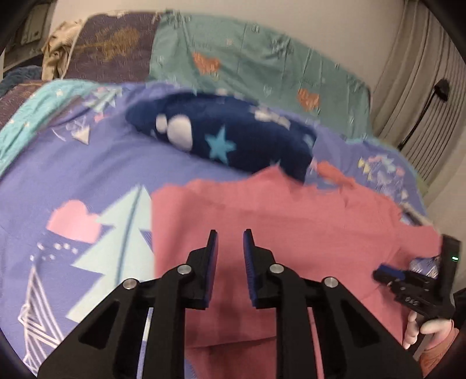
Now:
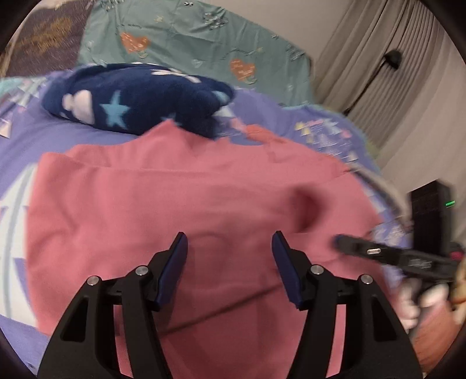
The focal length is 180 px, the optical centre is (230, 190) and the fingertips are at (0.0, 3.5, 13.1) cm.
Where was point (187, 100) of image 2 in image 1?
[292, 151]
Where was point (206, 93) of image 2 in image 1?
[305, 145]
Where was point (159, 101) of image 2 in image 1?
[266, 145]
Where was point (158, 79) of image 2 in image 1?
[263, 124]
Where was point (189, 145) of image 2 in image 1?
[290, 189]
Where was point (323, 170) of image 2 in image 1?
[383, 215]
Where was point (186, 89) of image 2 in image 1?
[291, 141]
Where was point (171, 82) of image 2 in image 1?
[276, 131]
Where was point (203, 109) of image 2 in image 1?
[304, 160]
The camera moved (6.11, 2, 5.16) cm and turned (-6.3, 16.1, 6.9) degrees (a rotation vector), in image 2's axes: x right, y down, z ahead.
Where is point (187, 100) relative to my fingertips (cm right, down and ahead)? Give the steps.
Same point in image 1: (292, 151)
Lens distortion: too large to triangulate
Depth ≈ 19.3 cm
Right of the camera ≈ -5.2 cm
Down from the camera ≈ -10.8 cm
From the fingertips = (right, down, depth) - fingertips = (-5.2, -10.8, 19.3) - (0.0, 3.5, 13.1) = (-5.2, -14.3, 6.2) cm
Between the fingers? no
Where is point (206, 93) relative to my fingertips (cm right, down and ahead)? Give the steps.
Same point in image 1: (305, 145)
Lens distortion: too large to triangulate
Depth ≈ 20.5 cm
Right of the camera ≈ -3.0 cm
Down from the camera ≈ -12.4 cm
From the fingertips = (right, down, depth) - fingertips = (-3.0, -12.4, 20.5) - (0.0, 3.5, 13.1) = (-3.0, -15.9, 7.4) cm
Between the fingers? no
